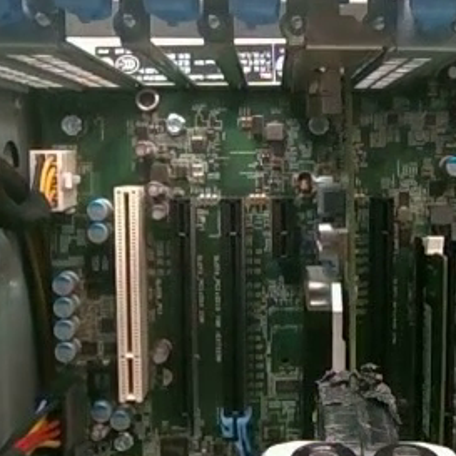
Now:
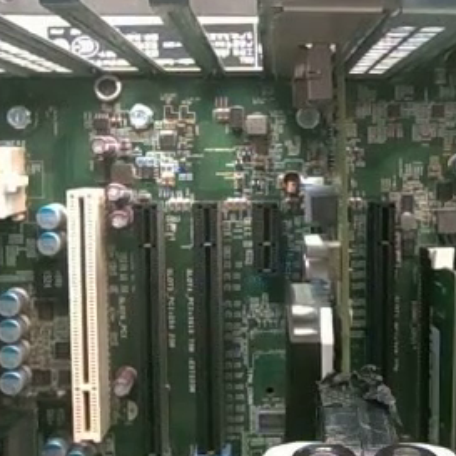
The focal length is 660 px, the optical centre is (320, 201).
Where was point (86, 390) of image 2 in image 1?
[129, 357]
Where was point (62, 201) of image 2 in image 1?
[109, 196]
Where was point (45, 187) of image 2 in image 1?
[94, 185]
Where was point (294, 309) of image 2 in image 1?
[310, 284]
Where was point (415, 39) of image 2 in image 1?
[408, 65]
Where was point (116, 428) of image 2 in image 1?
[152, 392]
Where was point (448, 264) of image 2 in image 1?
[439, 251]
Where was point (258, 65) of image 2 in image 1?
[276, 80]
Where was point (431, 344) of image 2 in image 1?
[425, 320]
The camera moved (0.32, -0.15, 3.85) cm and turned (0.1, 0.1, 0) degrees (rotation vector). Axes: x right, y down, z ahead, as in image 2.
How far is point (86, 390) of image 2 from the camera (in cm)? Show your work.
Match in image 1: (129, 357)
Lens distortion: small
Corrected for the turn = (129, 357) rotated by (-0.1, -0.1, 0) degrees = (128, 358)
Parallax in x = 128 − 86 = 42 px
Pixels from centre = 128 − 320 = -192 px
Depth = (focal length × move right − pixels from centre × move ahead) / parallax = (660 × 0.32 − (-192) × 3.85) / 42 = (211.2 − (-739.2)) / 42 = 950.4 / 42 = 22.6 cm
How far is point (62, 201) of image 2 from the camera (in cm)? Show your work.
Match in image 1: (109, 196)
Lens distortion: small
Corrected for the turn = (109, 196) rotated by (-0.1, -0.1, 0) degrees = (108, 197)
Parallax in x = 108 − 62 = 46 px
Pixels from centre = 108 − 320 = -212 px
Depth = (focal length × move right − pixels from centre × move ahead) / parallax = (660 × 0.32 − (-212) × 3.85) / 46 = (211.2 − (-816.2)) / 46 = 1027.4 / 46 = 22.3 cm
